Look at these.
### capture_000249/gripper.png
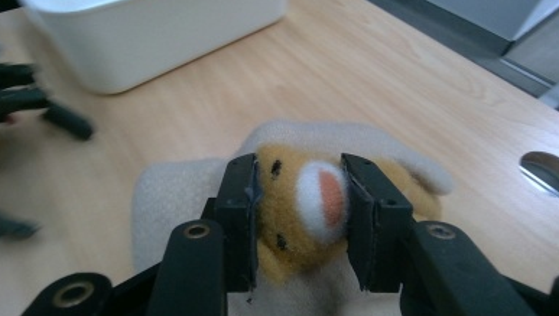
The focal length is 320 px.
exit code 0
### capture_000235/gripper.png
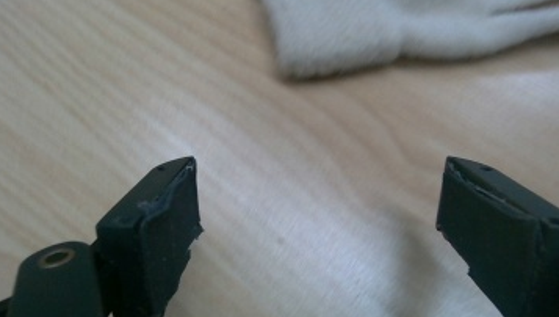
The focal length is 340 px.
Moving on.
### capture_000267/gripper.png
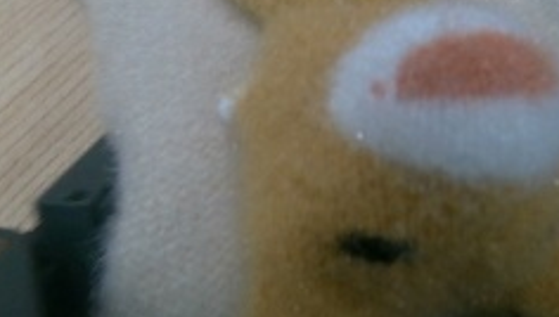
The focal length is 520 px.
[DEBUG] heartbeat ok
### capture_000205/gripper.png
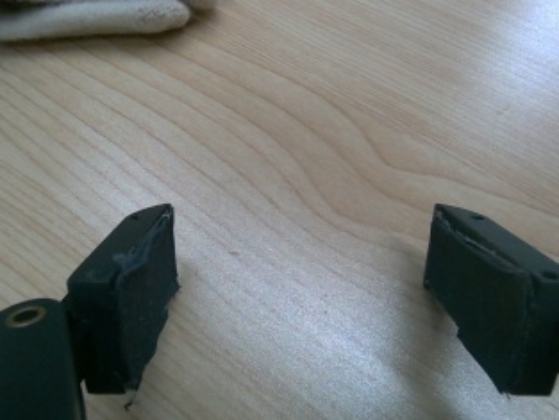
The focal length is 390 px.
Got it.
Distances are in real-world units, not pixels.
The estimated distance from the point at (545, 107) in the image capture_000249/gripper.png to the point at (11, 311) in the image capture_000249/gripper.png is 49.7cm.
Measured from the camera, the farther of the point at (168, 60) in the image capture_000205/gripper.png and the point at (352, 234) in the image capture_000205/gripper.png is the point at (168, 60) in the image capture_000205/gripper.png.
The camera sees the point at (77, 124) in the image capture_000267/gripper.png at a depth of 11.4cm.
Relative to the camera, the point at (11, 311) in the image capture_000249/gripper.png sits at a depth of 20.0cm.
